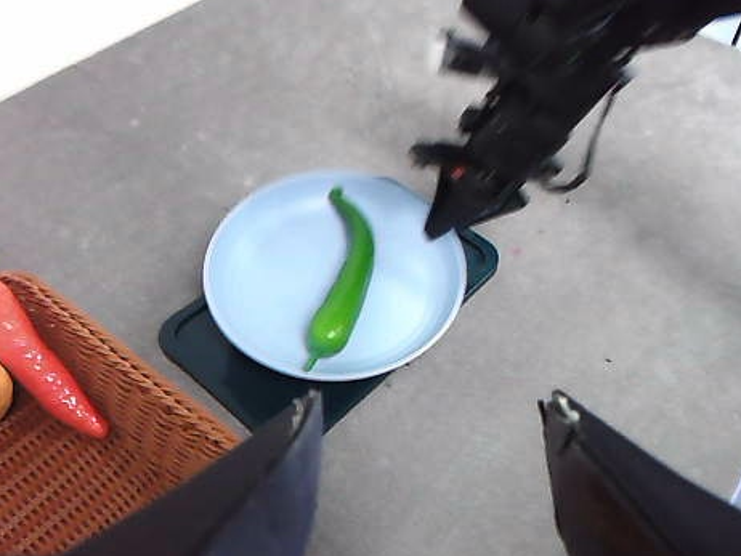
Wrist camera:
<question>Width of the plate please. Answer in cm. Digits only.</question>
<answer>21.7</answer>
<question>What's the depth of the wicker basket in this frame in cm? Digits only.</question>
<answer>48.9</answer>
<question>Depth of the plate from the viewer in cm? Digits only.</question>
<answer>64.4</answer>
